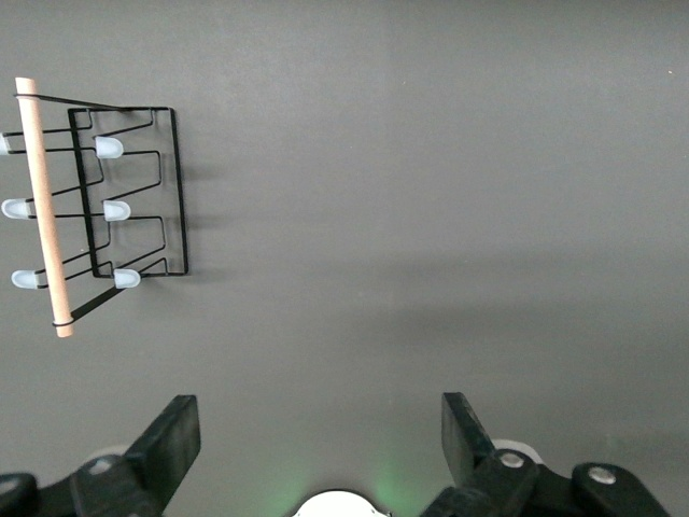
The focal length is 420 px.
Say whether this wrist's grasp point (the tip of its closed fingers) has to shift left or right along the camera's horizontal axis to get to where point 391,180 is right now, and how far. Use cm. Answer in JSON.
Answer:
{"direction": "right", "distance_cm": 6.9}

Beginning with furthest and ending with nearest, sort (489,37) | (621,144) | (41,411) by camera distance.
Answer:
(41,411) → (621,144) → (489,37)

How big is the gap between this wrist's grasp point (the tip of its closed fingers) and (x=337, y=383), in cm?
49.6

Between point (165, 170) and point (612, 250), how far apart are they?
0.639m

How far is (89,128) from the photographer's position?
545 mm

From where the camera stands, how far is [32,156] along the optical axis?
38.7 centimetres

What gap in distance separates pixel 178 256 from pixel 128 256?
0.071 metres

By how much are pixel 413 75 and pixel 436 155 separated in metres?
0.106

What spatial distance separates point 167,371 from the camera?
0.635 meters

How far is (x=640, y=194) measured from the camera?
57.9 centimetres

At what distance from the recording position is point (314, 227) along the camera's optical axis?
0.583 metres

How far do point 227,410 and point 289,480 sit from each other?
162 mm

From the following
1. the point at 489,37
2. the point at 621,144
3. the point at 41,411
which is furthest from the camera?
the point at 41,411

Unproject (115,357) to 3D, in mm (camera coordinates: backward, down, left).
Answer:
(-628, 142, 352)

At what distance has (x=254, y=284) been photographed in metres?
0.603

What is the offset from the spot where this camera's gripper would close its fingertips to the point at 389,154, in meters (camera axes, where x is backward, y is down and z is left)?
(-0.396, -0.208, -0.066)

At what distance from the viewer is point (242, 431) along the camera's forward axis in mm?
663

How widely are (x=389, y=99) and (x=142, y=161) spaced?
0.339 m

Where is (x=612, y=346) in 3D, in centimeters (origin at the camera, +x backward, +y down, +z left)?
(-63.7, 12.8, -40.6)

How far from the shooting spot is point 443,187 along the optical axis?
0.572 m

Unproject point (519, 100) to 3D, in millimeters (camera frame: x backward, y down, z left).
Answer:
(-545, -214, -226)

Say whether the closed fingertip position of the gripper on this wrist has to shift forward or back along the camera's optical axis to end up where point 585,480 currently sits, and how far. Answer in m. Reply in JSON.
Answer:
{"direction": "back", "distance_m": 0.070}

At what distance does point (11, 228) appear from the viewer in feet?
1.904

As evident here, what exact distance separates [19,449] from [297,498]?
453 mm

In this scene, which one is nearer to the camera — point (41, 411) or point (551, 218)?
point (551, 218)

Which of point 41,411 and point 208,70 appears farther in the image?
point 41,411
